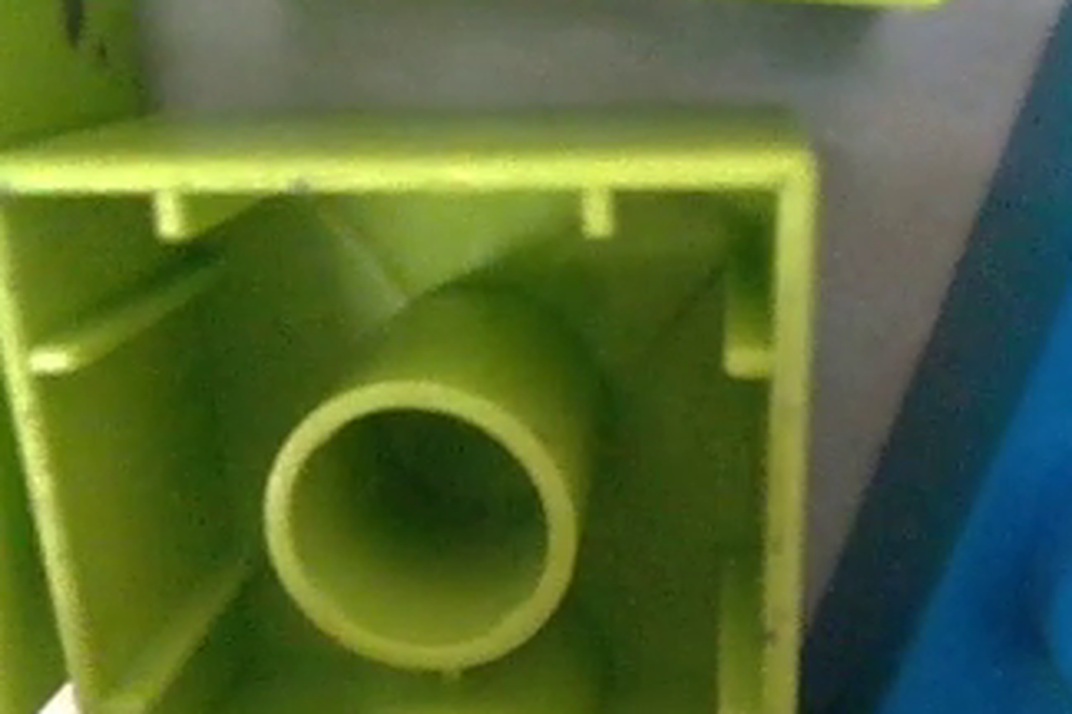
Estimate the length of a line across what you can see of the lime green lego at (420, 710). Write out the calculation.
Actual size ≈ 3.1 cm
Endpoints: (84, 710), (792, 710)
Size in pixels = 792 − 84 = 708 px
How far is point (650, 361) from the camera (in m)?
0.067
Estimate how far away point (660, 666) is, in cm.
7.2
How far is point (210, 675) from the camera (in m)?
0.067
